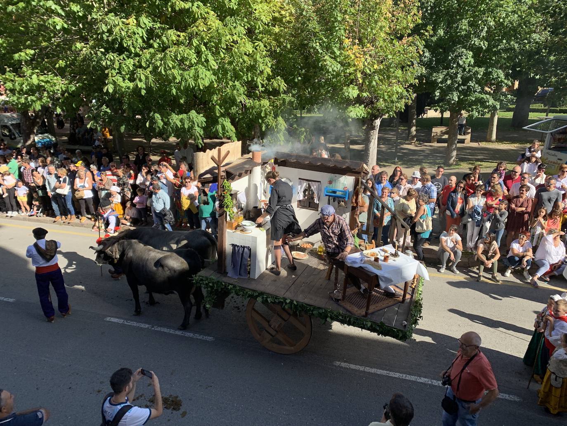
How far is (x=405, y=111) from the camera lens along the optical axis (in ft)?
102

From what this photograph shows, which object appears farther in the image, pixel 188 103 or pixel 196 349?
pixel 188 103

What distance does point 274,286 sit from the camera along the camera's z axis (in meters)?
6.59

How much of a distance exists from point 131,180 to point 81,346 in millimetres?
6153

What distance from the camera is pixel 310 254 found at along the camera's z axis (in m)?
7.78

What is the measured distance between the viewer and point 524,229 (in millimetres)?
10023

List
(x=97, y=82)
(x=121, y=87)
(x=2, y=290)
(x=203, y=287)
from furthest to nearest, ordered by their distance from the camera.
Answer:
(x=97, y=82)
(x=121, y=87)
(x=2, y=290)
(x=203, y=287)

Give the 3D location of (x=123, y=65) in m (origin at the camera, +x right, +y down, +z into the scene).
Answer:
(-3.99, -3.68, 10.95)

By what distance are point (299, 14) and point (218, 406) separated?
1065 centimetres

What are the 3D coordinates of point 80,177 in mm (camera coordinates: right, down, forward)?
(-5636, -998, 12219)

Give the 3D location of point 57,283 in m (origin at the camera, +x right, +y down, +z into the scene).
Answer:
(-3.91, 1.22, 7.62)

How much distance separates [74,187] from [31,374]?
7.17 metres

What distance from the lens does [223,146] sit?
916 cm

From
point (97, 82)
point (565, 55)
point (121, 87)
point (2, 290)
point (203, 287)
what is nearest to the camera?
point (203, 287)

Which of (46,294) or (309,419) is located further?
(46,294)

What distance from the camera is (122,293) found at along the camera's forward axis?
8742 mm

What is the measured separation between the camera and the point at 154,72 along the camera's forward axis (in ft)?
36.3

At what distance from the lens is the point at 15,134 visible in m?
21.3

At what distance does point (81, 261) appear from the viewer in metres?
10.2

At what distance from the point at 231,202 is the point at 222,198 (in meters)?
0.17

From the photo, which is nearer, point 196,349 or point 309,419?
point 309,419

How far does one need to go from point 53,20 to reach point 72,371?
9501 millimetres

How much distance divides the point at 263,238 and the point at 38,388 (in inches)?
149
